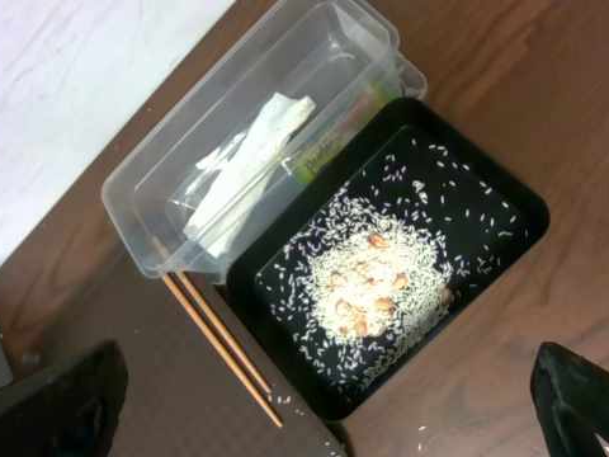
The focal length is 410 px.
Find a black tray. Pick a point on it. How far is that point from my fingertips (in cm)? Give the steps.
Where the fingertips would meet: pixel (322, 378), depth ≈ 9.5 cm
Black tray: pixel (486, 194), depth ≈ 38.7 cm
Forward = object depth - fingertip depth = 38.7 - 9.5 = 29.2 cm
Right of the fingertips ≈ 15.4 cm
Down from the fingertips ≈ -6.5 cm
Distance = √(forward² + right² + down²) = √(29.2² + 15.4² + (-6.5)²) = 33.6 cm
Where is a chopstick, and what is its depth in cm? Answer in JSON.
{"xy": [221, 349], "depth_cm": 45.2}
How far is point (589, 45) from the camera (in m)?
0.38
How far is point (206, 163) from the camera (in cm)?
49.2
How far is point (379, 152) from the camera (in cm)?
43.3
